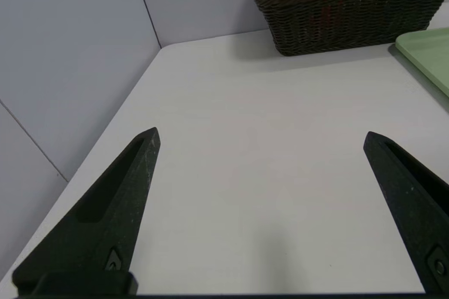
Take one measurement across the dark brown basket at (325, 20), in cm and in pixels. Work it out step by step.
True size: about 24.4 cm
Edges: (268, 22), (429, 22)
Size in the image = 429 - 268 = 161 px
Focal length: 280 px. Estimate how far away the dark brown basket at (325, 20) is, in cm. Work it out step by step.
Depth = focal length * true size / size in the image = 280 * 24.4 / 161 = 42.4 cm
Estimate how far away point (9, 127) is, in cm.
26.0
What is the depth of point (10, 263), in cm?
25.0
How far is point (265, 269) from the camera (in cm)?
19.6
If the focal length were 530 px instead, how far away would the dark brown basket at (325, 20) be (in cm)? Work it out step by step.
Depth = focal length * true size / size in the image = 530 * 24.4 / 161 = 80.3 cm
